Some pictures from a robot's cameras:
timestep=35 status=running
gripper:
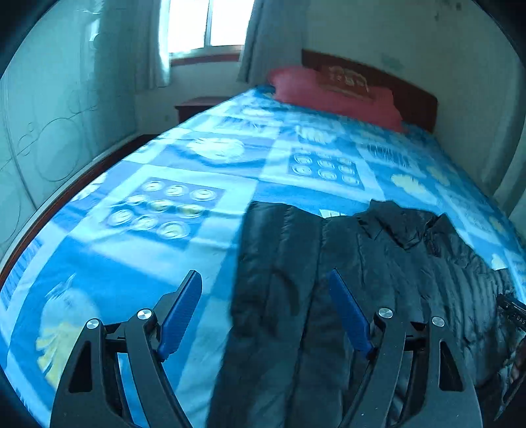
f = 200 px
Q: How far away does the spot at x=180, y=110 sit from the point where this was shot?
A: 1241 millimeters
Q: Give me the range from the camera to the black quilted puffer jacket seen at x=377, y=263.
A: 191 millimeters
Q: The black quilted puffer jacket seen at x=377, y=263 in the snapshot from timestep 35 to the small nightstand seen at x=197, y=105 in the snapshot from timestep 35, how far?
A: 1465 millimeters
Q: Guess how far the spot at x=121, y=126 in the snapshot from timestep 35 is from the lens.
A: 1500 millimeters
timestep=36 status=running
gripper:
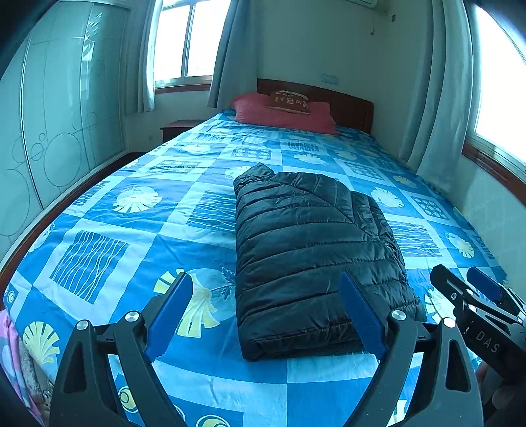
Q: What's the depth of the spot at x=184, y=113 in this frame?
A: 1751 millimeters
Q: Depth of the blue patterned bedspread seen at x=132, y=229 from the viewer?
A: 345 millimeters
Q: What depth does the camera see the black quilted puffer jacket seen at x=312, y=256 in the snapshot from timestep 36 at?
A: 239 millimeters
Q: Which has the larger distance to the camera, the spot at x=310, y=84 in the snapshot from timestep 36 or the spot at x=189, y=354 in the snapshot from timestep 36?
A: the spot at x=310, y=84 in the snapshot from timestep 36
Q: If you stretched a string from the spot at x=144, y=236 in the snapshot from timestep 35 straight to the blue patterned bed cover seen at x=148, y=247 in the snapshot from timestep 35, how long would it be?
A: 23 millimeters
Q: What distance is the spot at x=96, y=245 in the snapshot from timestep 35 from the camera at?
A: 202 millimeters
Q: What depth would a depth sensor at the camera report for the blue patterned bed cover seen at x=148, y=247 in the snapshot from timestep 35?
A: 215 millimeters
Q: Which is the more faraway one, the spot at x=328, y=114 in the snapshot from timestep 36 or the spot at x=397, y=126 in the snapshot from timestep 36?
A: the spot at x=328, y=114 in the snapshot from timestep 36
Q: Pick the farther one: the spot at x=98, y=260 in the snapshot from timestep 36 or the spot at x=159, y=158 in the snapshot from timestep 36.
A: the spot at x=159, y=158 in the snapshot from timestep 36
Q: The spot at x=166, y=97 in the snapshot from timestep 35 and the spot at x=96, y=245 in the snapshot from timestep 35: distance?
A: 1892 millimeters
